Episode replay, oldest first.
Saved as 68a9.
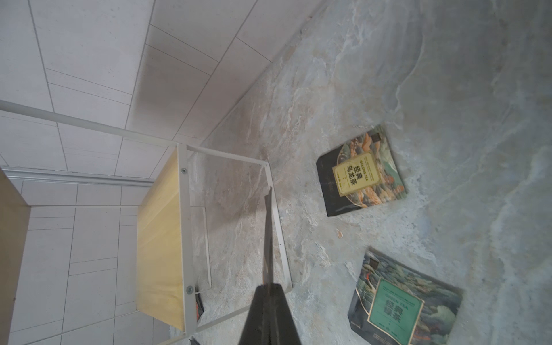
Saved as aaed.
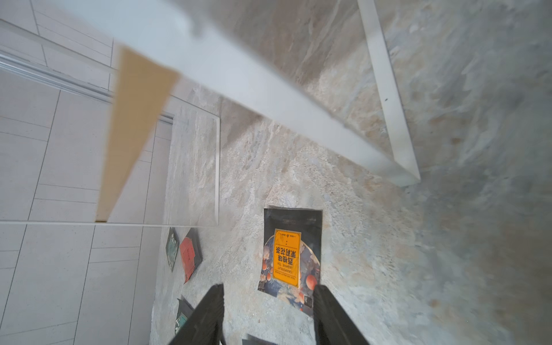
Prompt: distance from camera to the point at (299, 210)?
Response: 207 mm.

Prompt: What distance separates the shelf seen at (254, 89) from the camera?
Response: 41 mm.

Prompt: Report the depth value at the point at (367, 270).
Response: 147 mm.

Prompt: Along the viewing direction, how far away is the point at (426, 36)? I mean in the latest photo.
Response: 139 mm.

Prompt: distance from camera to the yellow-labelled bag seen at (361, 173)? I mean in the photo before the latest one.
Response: 231 mm.

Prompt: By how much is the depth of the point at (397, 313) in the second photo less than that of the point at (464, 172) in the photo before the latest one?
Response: 36 mm.

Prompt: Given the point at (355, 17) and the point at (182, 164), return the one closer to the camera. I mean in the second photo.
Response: The point at (355, 17).

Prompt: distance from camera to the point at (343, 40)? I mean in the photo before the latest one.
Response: 265 mm.

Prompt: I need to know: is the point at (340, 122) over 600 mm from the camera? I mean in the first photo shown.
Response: No.

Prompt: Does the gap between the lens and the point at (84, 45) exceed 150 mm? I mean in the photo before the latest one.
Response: Yes.

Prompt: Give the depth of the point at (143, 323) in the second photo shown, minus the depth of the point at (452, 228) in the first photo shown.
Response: 441 mm.

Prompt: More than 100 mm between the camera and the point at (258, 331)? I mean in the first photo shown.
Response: No.

